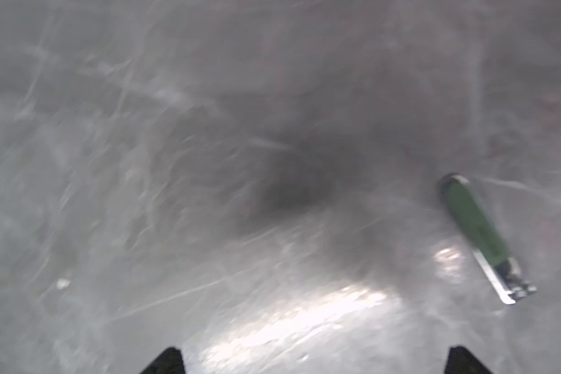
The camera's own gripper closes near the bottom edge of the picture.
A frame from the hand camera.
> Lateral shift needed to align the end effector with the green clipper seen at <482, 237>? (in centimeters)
8.2 centimeters to the right to line up with the green clipper seen at <482, 237>.
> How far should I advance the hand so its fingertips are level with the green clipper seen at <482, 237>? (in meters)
Around 0.054 meters to go.
